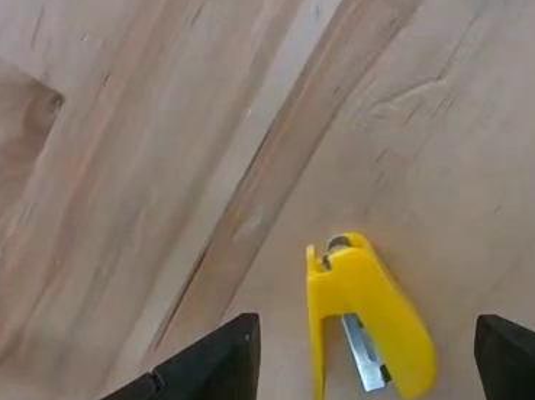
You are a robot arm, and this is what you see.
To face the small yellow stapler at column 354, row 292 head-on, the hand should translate 0.00 meters to the left and 0.01 meters up.
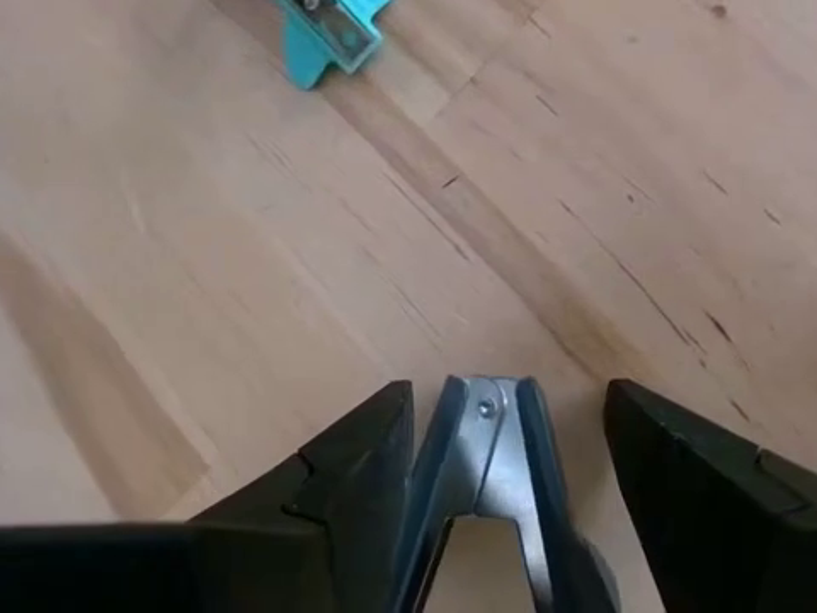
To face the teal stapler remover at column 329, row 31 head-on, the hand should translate 0.04 meters to the left and 0.07 meters up.
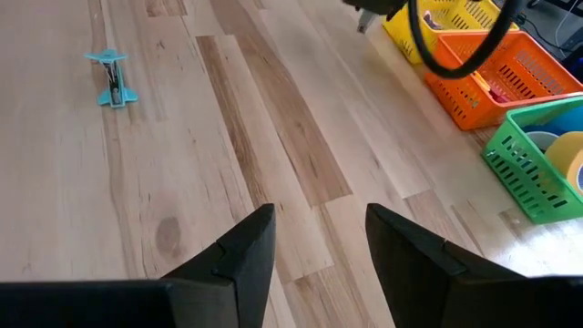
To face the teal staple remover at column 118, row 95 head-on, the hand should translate 0.17 meters to the left and 0.02 meters up.
